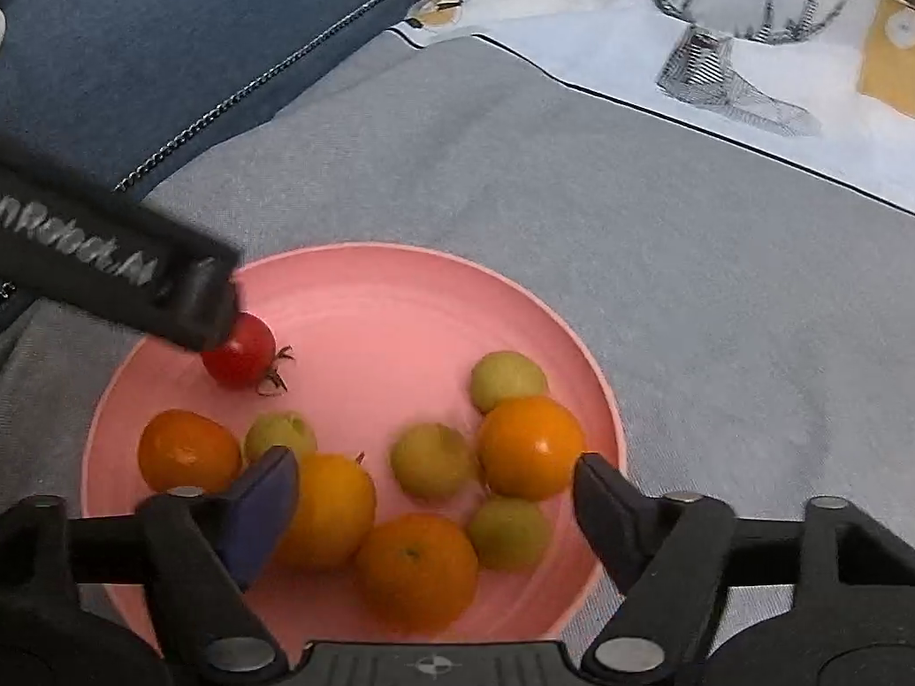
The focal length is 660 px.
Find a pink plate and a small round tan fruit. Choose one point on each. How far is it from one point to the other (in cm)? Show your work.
Pink plate: at (386, 331), depth ≈ 28.0 cm
Small round tan fruit: at (430, 459), depth ≈ 23.1 cm
Gap across the image ≈ 4.7 cm
Depth gap = 28.0 − 23.1 = 4.9 cm
Straight-line distance = √(gap across the image² + depth gap²) = √(4.7² + 4.9²) = 6.8 cm
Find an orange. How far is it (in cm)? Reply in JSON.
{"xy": [415, 567], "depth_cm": 18.9}
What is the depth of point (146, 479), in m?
0.215
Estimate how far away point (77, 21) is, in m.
0.263
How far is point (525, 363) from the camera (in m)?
0.252
